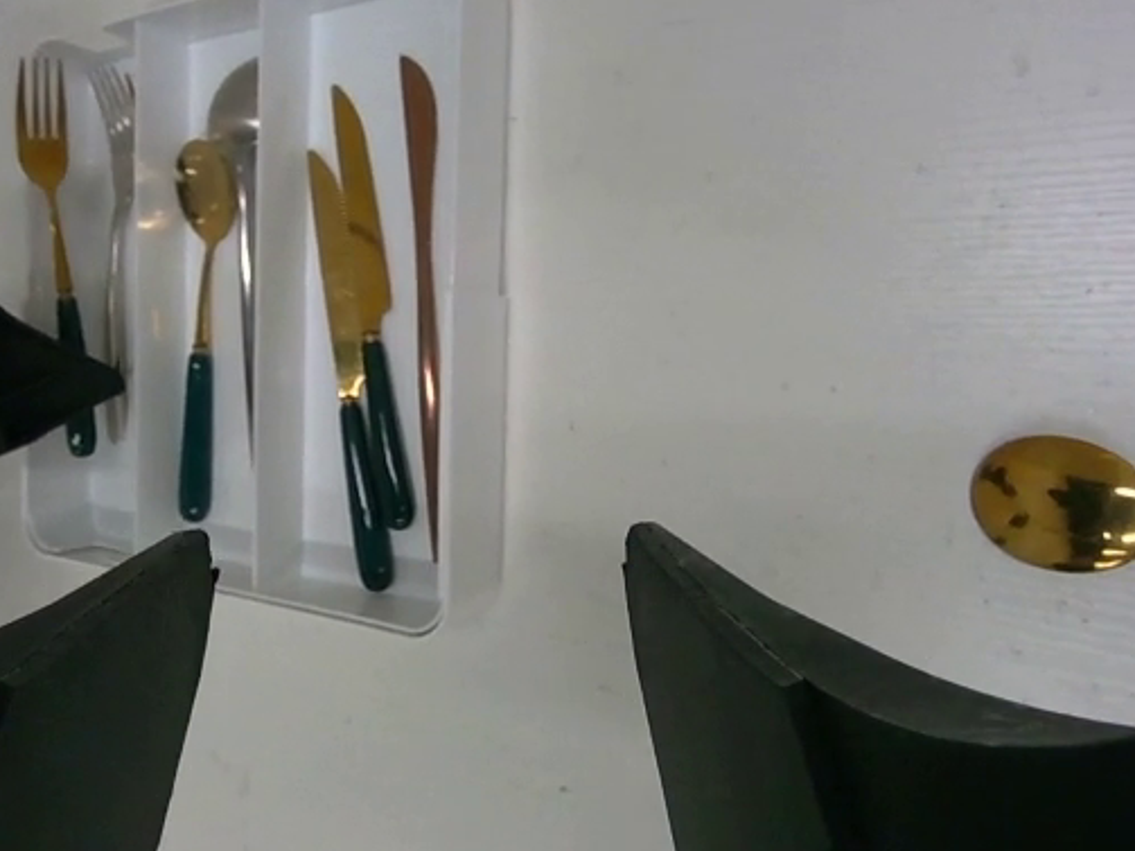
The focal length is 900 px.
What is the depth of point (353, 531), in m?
0.393
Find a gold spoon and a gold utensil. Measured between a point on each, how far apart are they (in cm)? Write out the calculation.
Gold spoon: pixel (1063, 504), depth ~ 26.1 cm
Gold utensil: pixel (337, 242), depth ~ 39.4 cm
Gap in the image plane ~ 25.4 cm
Depth gap = 39.4 - 26.1 = 13.3 cm
Distance = sqrt(gap in the image plane**2 + depth gap**2) = sqrt(25.4**2 + 13.3**2) = 28.7 cm
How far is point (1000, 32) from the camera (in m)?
0.266
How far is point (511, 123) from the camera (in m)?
0.355
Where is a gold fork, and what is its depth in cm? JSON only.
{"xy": [41, 113], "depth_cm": 46.7}
